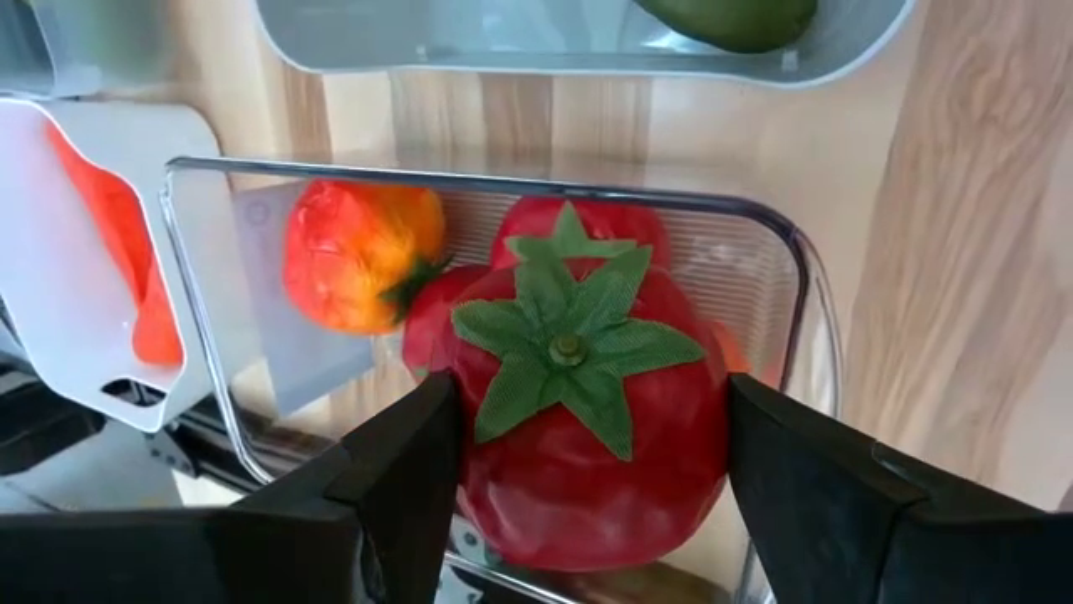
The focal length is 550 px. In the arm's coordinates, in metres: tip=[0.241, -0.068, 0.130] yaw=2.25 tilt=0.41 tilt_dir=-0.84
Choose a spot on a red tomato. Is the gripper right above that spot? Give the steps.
Red tomato: pixel (612, 220)
Spot straight below the gripper: (592, 402)
Error right in the picture ≈ -0.021 m (measured in the arm's xy plane; from this camera angle, the point appears right of the landing spot)
Error up in the picture ≈ 0.019 m
Picture right, in the arm's axes = (cos(yaw), sin(yaw)) = (cos(2.25), sin(2.25)) = (-0.628, 0.778)
Picture up, in the arm's axes = (-sin(yaw), cos(yaw)) = (-0.778, -0.628)
Move = error right × picture right + error up × picture up = -0.021 × (-0.628, 0.778) + 0.019 × (-0.778, -0.628) = (-0.002, -0.028) m
New position = tip + move = (0.241, -0.068) + (-0.002, -0.028) = (0.239, -0.096) m
Distance to move = √((-0.002)² + (-0.028)²) = 0.028 m
Lined up (within 0.02 m)? 0.028 ≥ 0.02, so no
